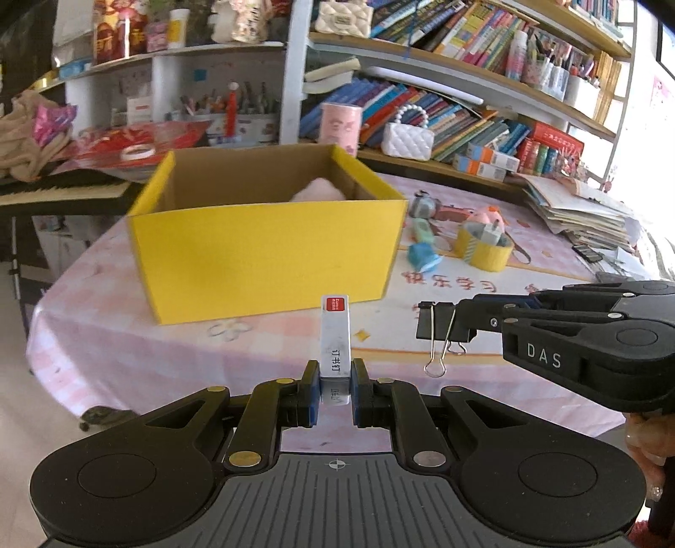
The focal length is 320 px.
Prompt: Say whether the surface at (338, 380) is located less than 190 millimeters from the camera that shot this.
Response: yep

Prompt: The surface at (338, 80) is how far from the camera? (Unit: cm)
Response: Roughly 65.1 centimeters.

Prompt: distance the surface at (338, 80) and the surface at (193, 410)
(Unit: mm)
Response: Around 796 millimeters, point to point.

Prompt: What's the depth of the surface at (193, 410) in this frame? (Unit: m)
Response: About 0.080 meters from the camera.

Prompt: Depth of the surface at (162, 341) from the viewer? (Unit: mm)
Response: It's about 262 millimeters away.

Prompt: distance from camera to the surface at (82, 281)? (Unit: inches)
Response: Maybe 11.9 inches.

